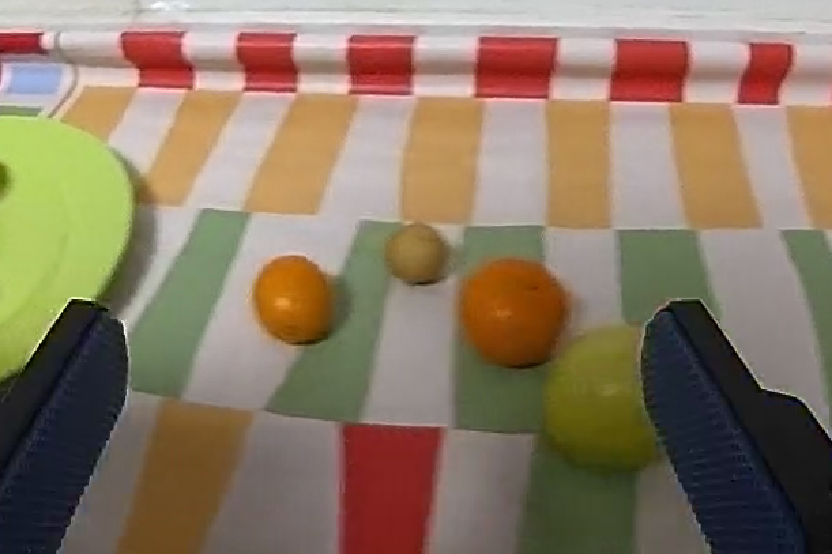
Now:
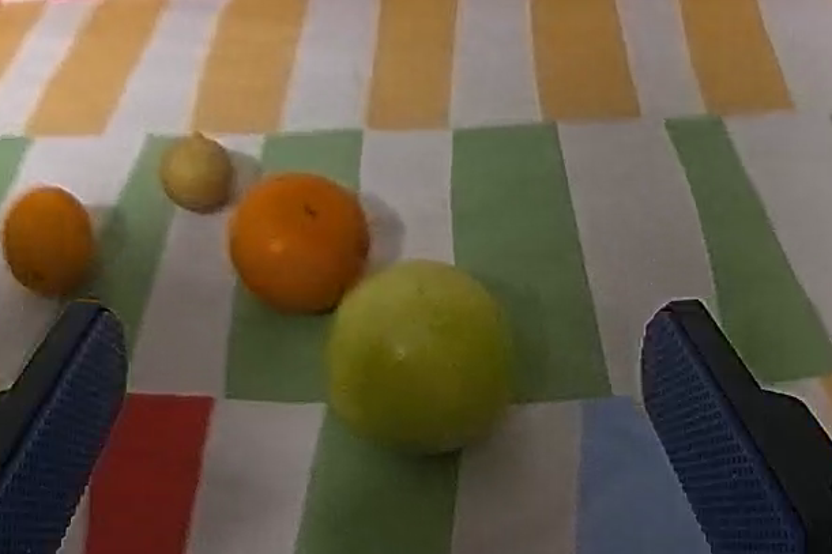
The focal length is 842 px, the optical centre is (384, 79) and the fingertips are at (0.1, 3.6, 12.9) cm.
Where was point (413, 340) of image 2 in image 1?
[615, 385]
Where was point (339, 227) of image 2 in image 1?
[552, 301]
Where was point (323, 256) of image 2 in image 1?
[541, 322]
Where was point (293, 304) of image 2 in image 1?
[509, 357]
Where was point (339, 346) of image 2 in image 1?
[551, 390]
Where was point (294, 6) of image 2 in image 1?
[473, 119]
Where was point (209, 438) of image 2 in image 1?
[441, 459]
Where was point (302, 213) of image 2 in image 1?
[526, 288]
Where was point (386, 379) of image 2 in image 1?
[589, 414]
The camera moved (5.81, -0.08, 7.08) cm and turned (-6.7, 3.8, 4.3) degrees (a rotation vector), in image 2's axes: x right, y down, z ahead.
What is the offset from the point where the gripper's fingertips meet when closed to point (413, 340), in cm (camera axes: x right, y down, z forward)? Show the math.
Same point in image 1: (615, 385)
Lens distortion: too large to triangulate
Estimated depth ≈ 19.0 cm
Right of the camera ≈ 0.7 cm
Down from the camera ≈ 6.1 cm
Offset = (right, down, depth) - fingertips = (0.7, 6.1, 19.0) - (0.1, 3.6, 12.9) = (0.6, 2.5, 6.1) cm
Between the fingers? no
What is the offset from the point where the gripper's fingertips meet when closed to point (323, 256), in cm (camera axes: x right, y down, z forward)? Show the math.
Same point in image 1: (541, 322)
Lens distortion: small
Without the rotation = (541, 322) rotated by (6.7, -3.8, -4.3) degrees = (494, 207)
Shift in x = 494 - 323 = 171 px
Pixels from centre = 494 - 384 = 110 px
Depth = (focal length × move right - pixels from centre × move ahead) / shift = (842 × 5.81 - 110 × 7.08) / 171 = (4892.02 - 778.8) / 171 = 4113.22 / 171 = 24.1 cm
Right of the camera = (x - centre x) × depth / focal length = (323 - 384) × 24.1 / 842 = -1.7 cm
Down from the camera = (y - centre y) × depth / focal length = (256 - 79) × 24.1 / 842 = 5.1 cm
Offset = (right, down, depth) - fingertips = (-1.7, 5.1, 24.1) - (0.1, 3.6, 12.9) = (-1.8, 1.5, 11.2) cm
Between the fingers? no
